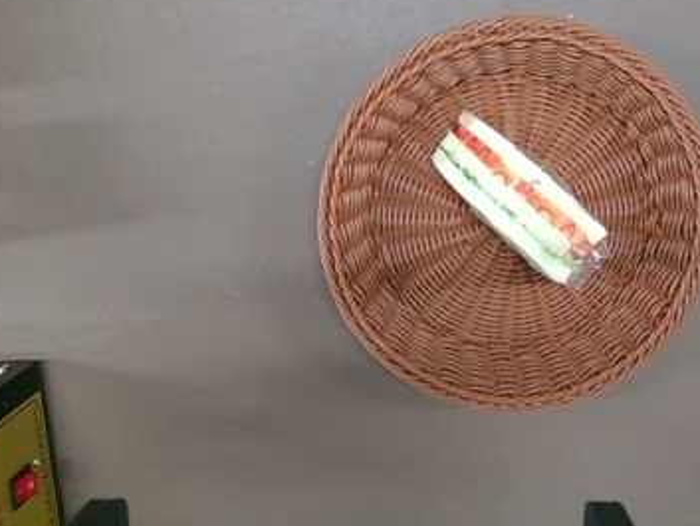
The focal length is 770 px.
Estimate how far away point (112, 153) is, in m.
0.61
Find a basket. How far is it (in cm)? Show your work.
Location: (375, 294)
Endpoints: (517, 16), (517, 409)
Span in pixels = 409 − 16 = 393 px
Actual span ≈ 29.1 cm
Distance from the camera = focal length × actual span ÷ span in pixels = 770 × 29.1 ÷ 393 = 57.0 cm
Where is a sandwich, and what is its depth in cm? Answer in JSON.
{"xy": [518, 197], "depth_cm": 52.3}
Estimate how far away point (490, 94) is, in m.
0.58
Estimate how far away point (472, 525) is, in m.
0.67
